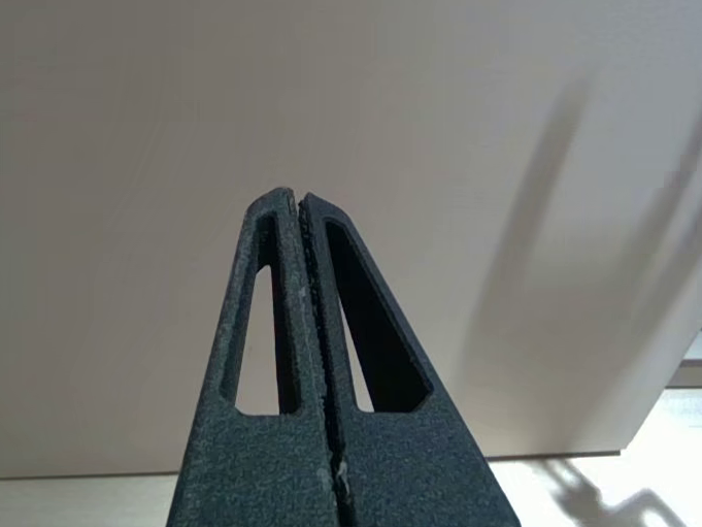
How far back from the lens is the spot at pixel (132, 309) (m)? The spot at pixel (132, 309) sits 0.646 m from the camera.
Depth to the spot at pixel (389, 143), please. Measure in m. The spot at pixel (389, 143) appears at a camera distance of 0.563 m.
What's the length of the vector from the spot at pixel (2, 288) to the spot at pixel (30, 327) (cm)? The distance of the spot at pixel (2, 288) from the spot at pixel (30, 327) is about 5.8 cm.
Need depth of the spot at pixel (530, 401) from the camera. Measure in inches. The spot at pixel (530, 401) has a depth from the camera of 33.4 in.
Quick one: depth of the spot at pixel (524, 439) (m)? From the viewpoint of this photo, the spot at pixel (524, 439) is 0.906 m away.
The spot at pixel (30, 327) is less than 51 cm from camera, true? no
